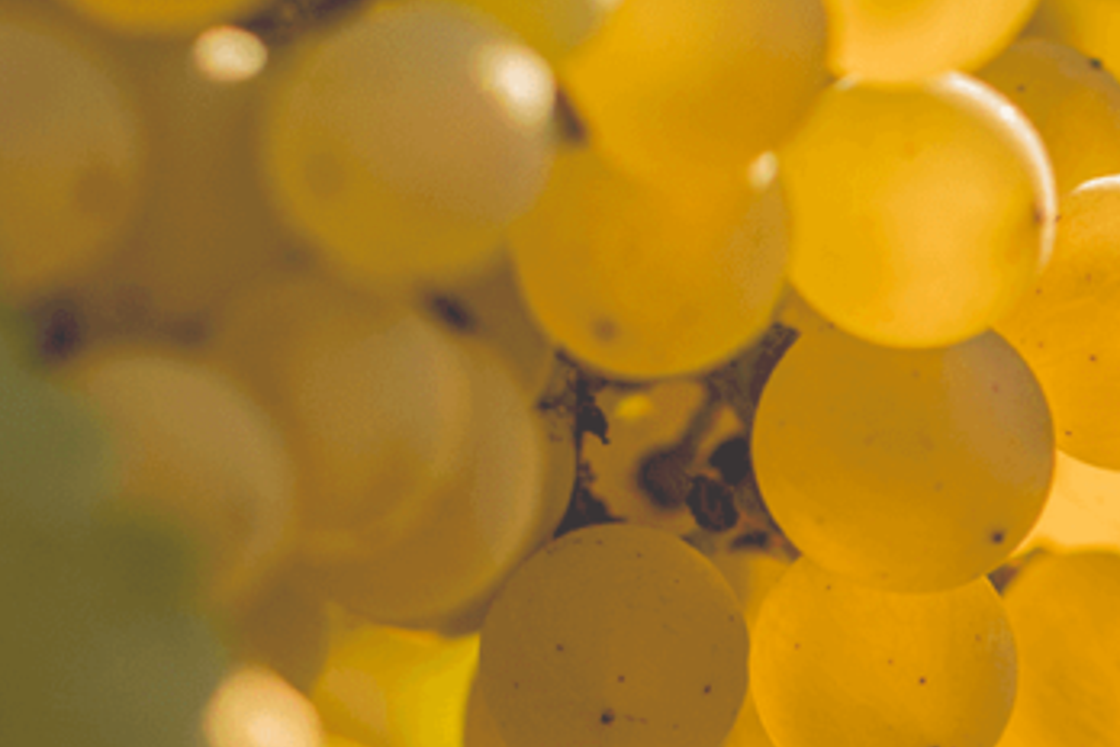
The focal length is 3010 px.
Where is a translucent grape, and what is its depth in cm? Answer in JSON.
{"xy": [905, 458], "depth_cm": 14.3}
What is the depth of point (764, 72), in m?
0.14
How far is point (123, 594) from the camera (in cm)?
12.2
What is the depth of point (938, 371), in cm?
14.6
